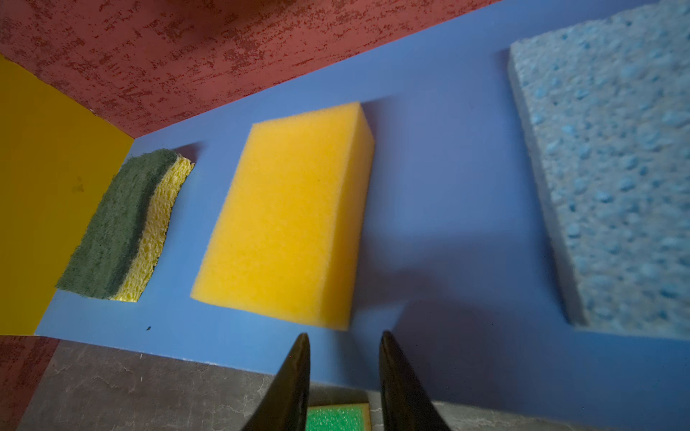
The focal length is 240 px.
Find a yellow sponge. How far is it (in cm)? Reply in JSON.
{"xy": [279, 265], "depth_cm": 9.9}
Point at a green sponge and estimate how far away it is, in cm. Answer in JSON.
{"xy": [341, 415], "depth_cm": 20.2}
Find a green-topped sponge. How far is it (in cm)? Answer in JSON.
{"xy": [109, 270], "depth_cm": 15.9}
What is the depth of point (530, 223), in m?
0.10
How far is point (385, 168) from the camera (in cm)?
13.3
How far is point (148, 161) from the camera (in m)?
0.20
